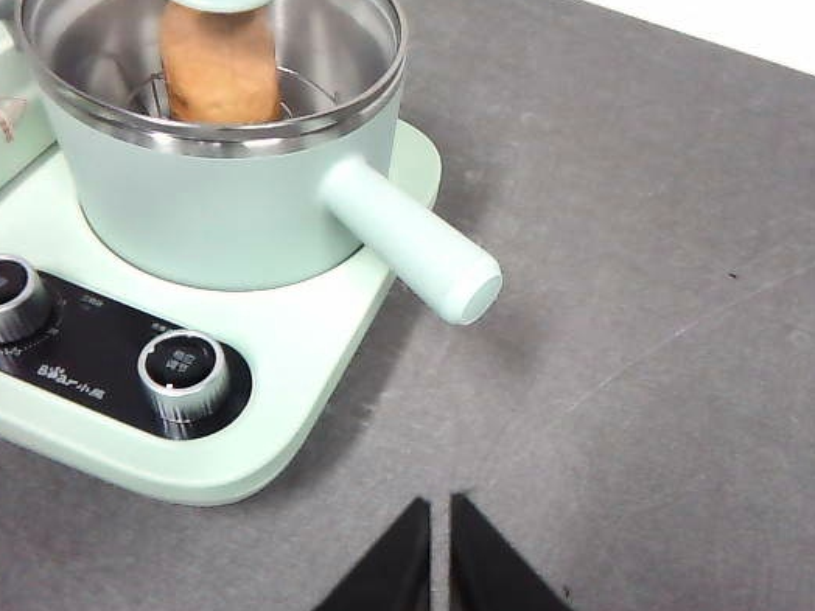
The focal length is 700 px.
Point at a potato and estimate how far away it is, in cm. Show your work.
Pixel: (218, 62)
Edges: (164, 62), (274, 62)
Apparent size = 274 - 164 = 110 px
Actual size ≈ 4.6 cm
Distance = focal length × actual size / apparent size = 700 × 4.6 / 110 = 29.3 cm
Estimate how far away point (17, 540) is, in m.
0.304
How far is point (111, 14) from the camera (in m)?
0.322
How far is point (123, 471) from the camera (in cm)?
27.5
